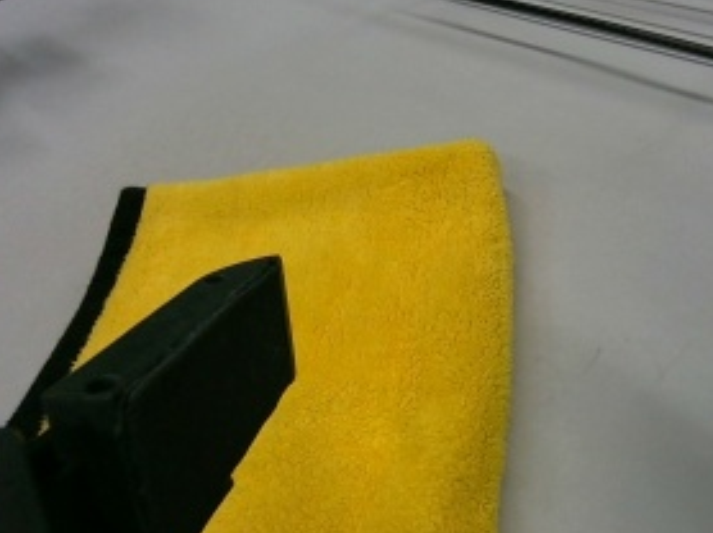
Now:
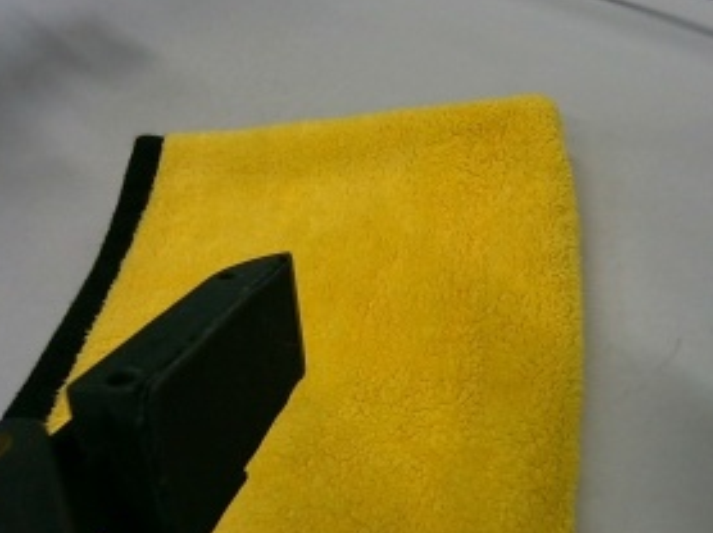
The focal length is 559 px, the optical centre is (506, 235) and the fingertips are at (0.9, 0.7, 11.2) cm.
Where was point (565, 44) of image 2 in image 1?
[509, 93]
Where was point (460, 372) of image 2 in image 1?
[401, 383]
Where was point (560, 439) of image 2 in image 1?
[484, 435]
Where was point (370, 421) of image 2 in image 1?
[322, 428]
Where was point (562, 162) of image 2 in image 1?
[495, 197]
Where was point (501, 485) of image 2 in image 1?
[429, 475]
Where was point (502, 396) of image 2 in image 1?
[435, 401]
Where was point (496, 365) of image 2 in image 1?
[431, 374]
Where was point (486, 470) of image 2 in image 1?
[417, 463]
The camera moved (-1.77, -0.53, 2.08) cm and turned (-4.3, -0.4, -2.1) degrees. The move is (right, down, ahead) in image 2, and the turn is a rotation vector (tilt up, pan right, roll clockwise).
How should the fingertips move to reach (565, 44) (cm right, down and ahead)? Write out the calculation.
In image 1: (509, 93)
Lens distortion: small
Corrected for the turn = (509, 93) rotated by (4.3, 0.4, 2.1) degrees = (519, 48)
Shift in x = 519 − 565 = -46 px
Pixels from centre = 519 − 506 = 13 px
Depth = (focal length × move right − pixels from centre × move ahead) / shift = (559 × (-1.77) − 13 × 2.08) / (-46) = (-989.43 − 27.04) / (-46) = -1016.47 / (-46) = 22.1 cm
Right of the camera = (x − centre x) × depth / focal length = (565 − 506) × 22.1 / 559 = 2.3 cm
Down from the camera = (y − centre y) × depth / focal length = (44 − 235) × 22.1 / 559 = -7.6 cm
Offset = (right, down, depth) − fingertips = (2.3, -7.6, 22.1) − (0.9, 0.7, 11.2) = (1.4, -8.3, 10.9) cm
Would closing now pinch that exact spot? no
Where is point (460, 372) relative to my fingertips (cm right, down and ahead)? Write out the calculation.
In image 1: (401, 383)
Lens distortion: small
Corrected for the turn = (401, 383) rotated by (4.3, 0.4, 2.1) degrees = (402, 335)
Shift in x = 402 − 460 = -58 px
Pixels from centre = 402 − 506 = -104 px
Depth = (focal length × move right − pixels from centre × move ahead) / shift = (559 × (-1.77) − (-104) × 2.08) / (-58) = (-989.43 − (-216.32)) / (-58) = -773.11 / (-58) = 13.3 cm
Right of the camera = (x − centre x) × depth / focal length = (460 − 506) × 13.3 / 559 = -1.1 cm
Down from the camera = (y − centre y) × depth / focal length = (372 − 235) × 13.3 / 559 = 3.3 cm
Offset = (right, down, depth) − fingertips = (-1.1, 3.3, 13.3) − (0.9, 0.7, 11.2) = (-2.0, 2.6, 2.1) cm
Would closing now pinch that exact spot? no
